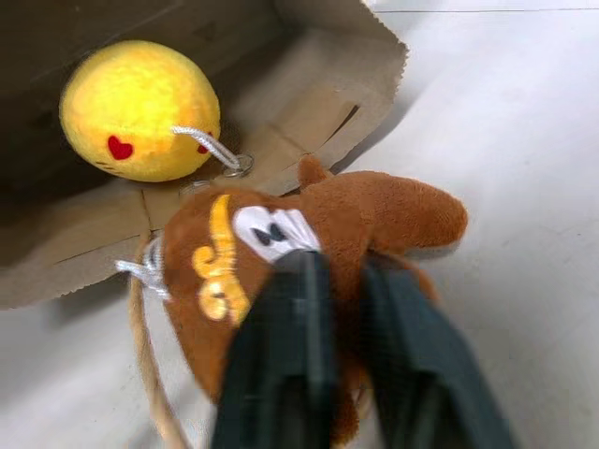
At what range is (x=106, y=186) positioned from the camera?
0.17 meters

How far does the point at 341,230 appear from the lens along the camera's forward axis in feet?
0.32

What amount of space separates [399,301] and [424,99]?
0.14 metres

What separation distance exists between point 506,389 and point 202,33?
209mm

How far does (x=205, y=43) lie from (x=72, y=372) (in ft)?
0.57

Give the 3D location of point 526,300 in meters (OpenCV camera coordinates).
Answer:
(0.070, 0.023, 0.111)

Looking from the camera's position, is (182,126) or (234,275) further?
(182,126)

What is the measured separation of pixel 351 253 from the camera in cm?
9.4

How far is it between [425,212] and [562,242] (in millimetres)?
48

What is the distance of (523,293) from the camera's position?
0.370 feet

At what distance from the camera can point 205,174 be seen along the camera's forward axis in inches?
6.73

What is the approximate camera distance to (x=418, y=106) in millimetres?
173

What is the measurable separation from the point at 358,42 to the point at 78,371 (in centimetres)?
19.1

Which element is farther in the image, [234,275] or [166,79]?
[166,79]

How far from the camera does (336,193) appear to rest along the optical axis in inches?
4.21

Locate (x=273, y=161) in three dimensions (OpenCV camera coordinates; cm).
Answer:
(-1.0, -2.9, 16.9)

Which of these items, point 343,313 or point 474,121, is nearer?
point 343,313

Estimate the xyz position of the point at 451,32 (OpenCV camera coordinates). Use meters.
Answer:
(0.086, -0.107, 0.204)

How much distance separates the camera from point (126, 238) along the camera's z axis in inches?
5.82

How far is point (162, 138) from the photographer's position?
145 mm
